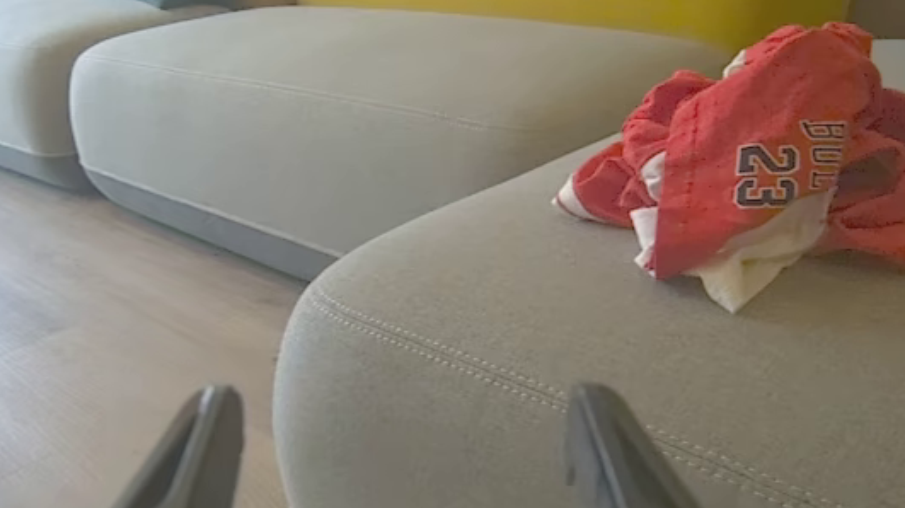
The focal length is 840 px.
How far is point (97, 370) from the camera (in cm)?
117.4
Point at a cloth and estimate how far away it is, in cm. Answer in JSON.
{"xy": [769, 162], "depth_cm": 45.2}
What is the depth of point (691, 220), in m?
0.471
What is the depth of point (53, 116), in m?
1.700
